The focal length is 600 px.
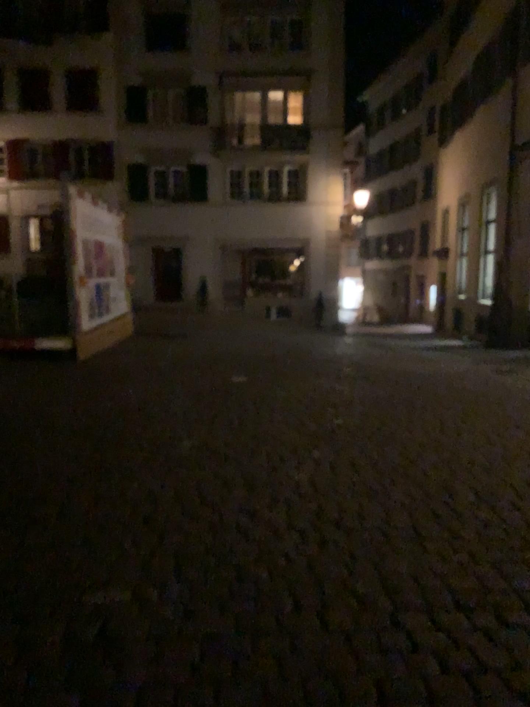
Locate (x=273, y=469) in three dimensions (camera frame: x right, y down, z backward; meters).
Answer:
(0.07, 0.86, -4.14)

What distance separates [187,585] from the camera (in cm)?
262

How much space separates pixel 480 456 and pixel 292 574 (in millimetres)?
2318

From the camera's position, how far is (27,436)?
462 cm

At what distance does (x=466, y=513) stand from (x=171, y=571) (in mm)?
1746

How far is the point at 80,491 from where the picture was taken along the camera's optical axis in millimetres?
3611

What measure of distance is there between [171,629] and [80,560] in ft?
2.35

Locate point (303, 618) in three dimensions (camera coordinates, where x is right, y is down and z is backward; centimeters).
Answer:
(16, 109, -238)

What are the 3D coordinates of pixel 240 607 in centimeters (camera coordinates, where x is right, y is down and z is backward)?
(-10, 108, -245)

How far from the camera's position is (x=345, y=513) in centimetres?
341

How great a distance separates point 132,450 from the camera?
4.43 m

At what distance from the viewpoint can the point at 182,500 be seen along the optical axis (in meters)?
3.55

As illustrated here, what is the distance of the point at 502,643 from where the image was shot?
7.41 ft

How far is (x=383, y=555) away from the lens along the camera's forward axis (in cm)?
293

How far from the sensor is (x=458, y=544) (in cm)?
306
